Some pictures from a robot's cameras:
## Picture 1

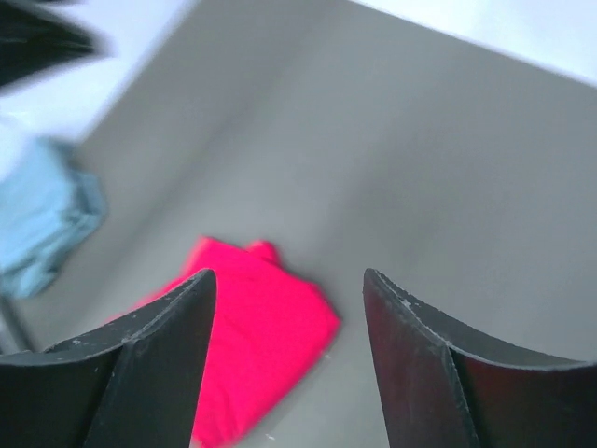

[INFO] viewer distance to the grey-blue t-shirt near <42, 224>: 56 cm
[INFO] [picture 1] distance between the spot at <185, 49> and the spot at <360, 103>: 35 cm
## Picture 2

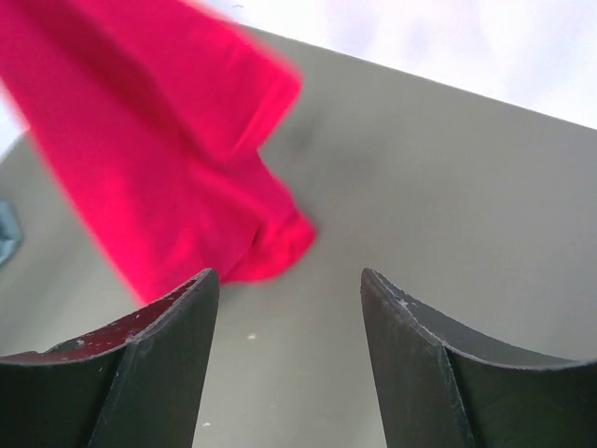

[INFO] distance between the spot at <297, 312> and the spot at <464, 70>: 35 cm
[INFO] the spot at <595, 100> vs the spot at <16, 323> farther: The spot at <16, 323>
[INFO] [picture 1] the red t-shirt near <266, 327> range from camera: 42 cm
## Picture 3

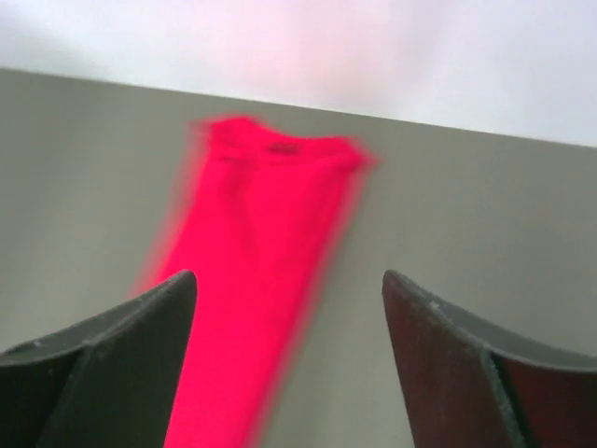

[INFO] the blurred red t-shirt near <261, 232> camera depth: 44 cm
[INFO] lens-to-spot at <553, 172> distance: 41 cm
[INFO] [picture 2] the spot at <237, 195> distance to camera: 35 cm
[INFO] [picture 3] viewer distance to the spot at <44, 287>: 47 cm
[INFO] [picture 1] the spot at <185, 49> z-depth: 64 cm
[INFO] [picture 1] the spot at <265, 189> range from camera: 49 cm
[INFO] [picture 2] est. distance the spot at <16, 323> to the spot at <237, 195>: 42 cm
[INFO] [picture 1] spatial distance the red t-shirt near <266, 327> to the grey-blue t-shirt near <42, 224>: 40 cm
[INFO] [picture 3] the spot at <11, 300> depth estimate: 48 cm
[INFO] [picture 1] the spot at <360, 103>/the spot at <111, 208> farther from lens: The spot at <111, 208>
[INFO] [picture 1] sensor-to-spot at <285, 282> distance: 42 cm
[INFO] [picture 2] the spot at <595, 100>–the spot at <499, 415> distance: 45 cm
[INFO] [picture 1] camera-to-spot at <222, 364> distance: 42 cm
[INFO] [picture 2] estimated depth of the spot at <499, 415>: 6 cm
